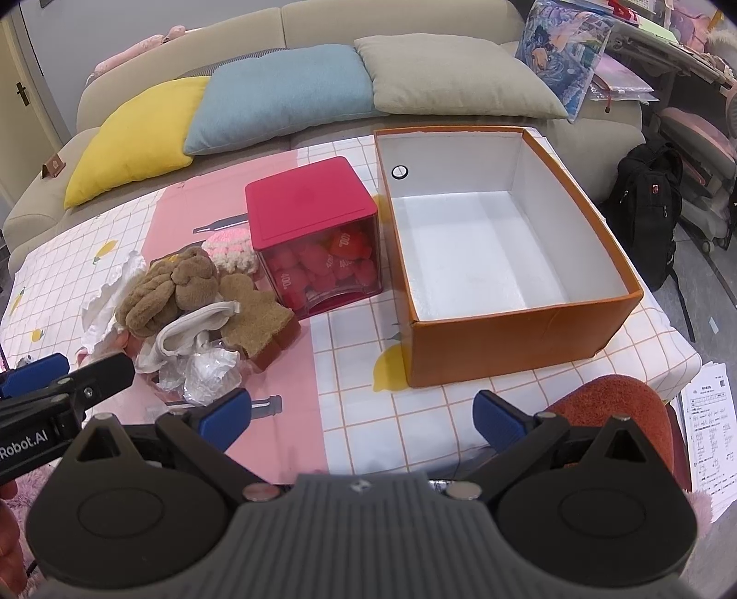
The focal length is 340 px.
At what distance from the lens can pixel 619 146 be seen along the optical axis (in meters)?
0.687

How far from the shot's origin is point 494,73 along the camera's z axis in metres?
0.585

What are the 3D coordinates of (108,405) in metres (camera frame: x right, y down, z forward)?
(-0.320, 0.118, 0.337)

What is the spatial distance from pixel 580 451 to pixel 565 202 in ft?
1.170

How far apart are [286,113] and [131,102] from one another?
0.590m

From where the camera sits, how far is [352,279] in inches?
14.41

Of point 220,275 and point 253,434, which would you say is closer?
point 253,434

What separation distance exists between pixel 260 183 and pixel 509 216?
0.335 meters

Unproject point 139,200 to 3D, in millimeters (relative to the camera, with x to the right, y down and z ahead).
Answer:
(-483, -240, 607)

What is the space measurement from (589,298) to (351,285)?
26.1 cm

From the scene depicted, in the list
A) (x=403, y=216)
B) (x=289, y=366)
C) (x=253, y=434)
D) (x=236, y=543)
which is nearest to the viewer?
(x=236, y=543)

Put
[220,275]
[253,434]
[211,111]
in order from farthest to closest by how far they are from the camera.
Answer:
1. [211,111]
2. [220,275]
3. [253,434]

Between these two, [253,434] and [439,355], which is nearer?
[439,355]

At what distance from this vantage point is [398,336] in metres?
0.361

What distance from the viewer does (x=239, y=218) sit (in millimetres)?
507

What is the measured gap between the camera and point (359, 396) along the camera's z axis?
326mm

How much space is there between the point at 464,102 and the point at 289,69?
401 mm

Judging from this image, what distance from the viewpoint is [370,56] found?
0.655 meters

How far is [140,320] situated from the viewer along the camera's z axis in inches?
11.22

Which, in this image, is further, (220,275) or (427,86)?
(427,86)

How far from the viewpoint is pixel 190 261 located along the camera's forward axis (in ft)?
1.046

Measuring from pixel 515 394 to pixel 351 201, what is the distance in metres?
0.243

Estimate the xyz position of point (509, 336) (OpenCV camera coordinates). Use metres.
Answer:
(0.116, 0.020, 0.257)
